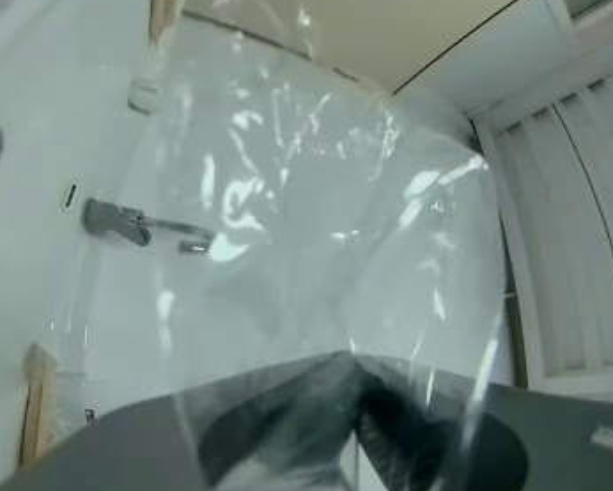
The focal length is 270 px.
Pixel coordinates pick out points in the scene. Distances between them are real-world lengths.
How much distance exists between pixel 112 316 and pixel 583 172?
222.2 cm

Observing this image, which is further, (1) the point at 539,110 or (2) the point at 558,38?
(1) the point at 539,110

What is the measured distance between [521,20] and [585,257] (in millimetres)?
1409

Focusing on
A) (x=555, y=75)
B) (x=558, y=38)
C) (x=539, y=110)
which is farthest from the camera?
(x=539, y=110)

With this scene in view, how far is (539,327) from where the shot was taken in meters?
1.191

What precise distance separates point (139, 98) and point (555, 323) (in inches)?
81.73

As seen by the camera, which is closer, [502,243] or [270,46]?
[270,46]

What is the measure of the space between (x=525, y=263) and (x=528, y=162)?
29.37 inches

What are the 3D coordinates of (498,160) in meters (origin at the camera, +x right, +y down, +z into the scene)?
(1.326, -0.591, 1.504)

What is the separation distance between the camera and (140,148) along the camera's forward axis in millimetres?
575

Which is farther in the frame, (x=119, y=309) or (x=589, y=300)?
(x=589, y=300)

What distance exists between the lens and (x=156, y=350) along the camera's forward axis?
1.667 feet

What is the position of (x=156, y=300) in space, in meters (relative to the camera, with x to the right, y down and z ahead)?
(-0.312, 0.115, 0.535)

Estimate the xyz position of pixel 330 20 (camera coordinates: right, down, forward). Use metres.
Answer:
(0.057, -0.829, 0.797)

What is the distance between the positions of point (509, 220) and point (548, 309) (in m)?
0.615

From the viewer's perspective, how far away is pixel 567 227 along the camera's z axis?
45.05 inches

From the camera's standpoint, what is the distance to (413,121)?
49.51 inches

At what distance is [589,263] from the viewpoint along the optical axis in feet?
3.322

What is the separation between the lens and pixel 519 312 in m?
1.246

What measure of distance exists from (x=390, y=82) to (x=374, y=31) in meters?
0.309

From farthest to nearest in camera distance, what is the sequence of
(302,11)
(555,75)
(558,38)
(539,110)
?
(539,110)
(555,75)
(558,38)
(302,11)

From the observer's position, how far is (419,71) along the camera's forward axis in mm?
1046

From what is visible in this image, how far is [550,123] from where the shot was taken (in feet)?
4.159
